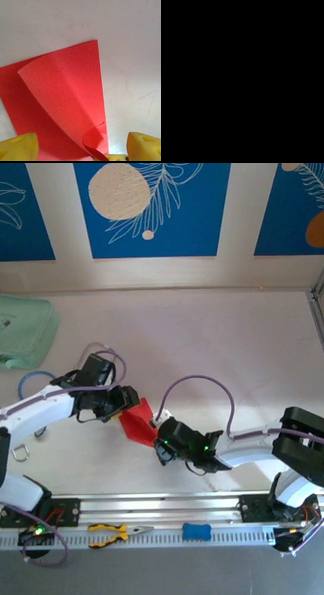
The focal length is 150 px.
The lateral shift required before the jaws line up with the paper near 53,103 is 3 centimeters to the left.
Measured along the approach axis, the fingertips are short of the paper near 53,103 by 5 centimeters.
